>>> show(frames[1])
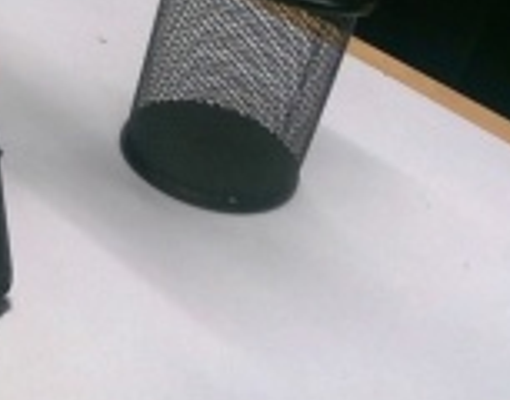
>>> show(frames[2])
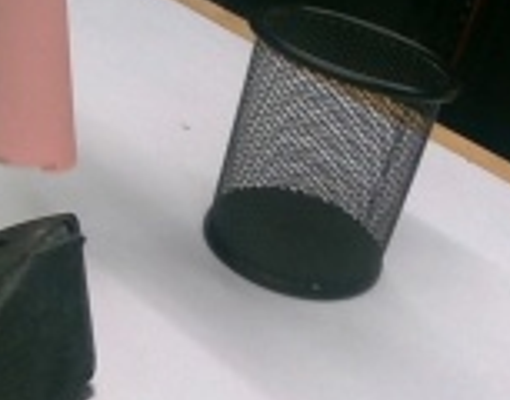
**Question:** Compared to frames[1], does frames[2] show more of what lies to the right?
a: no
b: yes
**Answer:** a: no

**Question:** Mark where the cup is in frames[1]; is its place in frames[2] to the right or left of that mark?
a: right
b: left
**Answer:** a: right

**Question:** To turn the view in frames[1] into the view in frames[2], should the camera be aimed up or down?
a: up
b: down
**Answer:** a: up

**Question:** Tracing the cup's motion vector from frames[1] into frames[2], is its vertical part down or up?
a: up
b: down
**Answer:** b: down

